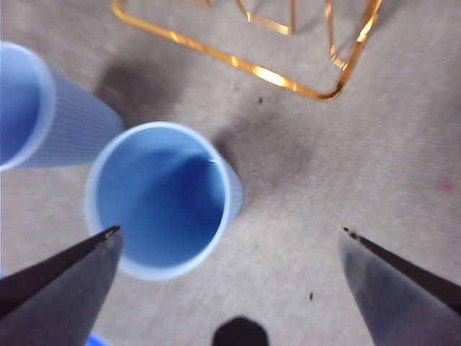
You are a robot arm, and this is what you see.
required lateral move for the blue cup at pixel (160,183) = left
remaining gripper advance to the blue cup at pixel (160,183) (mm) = 114
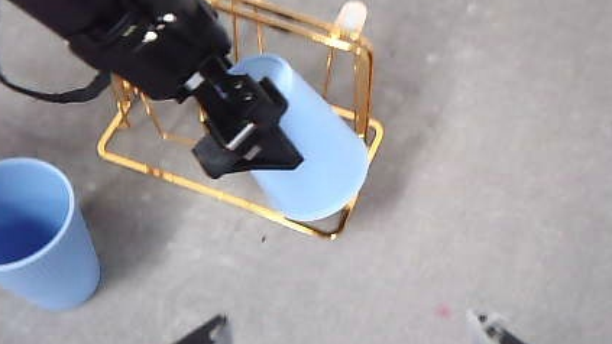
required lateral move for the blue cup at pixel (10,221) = left
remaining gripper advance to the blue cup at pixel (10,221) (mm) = 323
